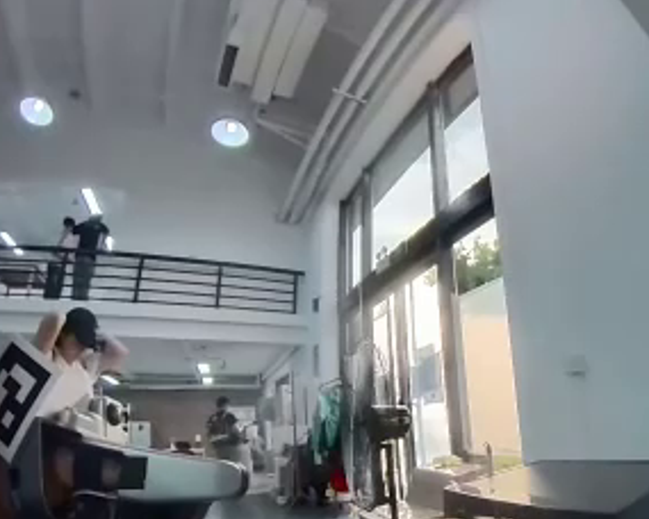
Of the spot at (442, 404) and the spot at (329, 160), which sits deeper in the scene?
(a) the spot at (329, 160) (b) the spot at (442, 404)
=> a
Distance of the spot at (618, 251) from the lens?
(a) 1.80 m (b) 1.10 m
=> b
Judging from the image, how far is the spot at (329, 160) from the spot at (618, 251)?
(a) 5.15 m (b) 2.94 m
=> a
What is the depth value of the spot at (385, 92)?
(a) 7.00 m (b) 2.71 m (c) 1.69 m (d) 4.36 m
=> d
